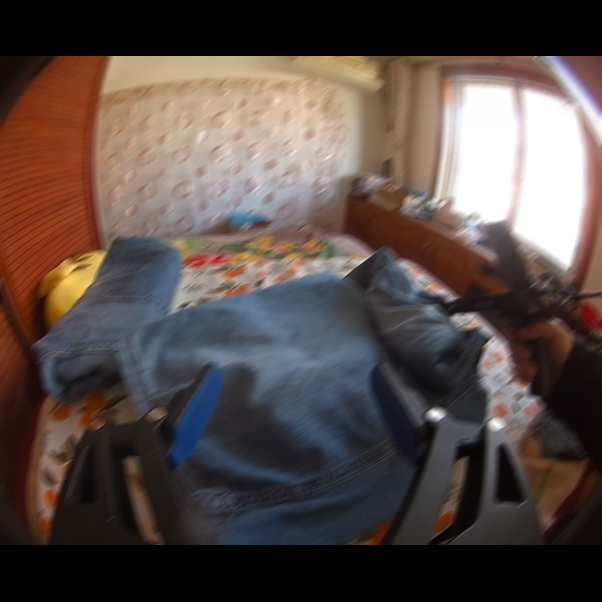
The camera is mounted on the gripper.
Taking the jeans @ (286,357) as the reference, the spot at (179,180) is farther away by 1.33 meters.
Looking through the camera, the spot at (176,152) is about 1.38 meters away.
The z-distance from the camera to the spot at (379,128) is 1.74 meters.
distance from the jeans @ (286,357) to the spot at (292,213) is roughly 2.06 meters
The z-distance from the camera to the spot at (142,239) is 0.31 meters.
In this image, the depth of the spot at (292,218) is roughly 2.06 meters.
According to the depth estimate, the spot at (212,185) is 1.67 meters from the camera.
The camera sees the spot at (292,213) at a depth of 2.04 meters.
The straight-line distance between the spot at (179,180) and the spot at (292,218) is 1.10 meters.
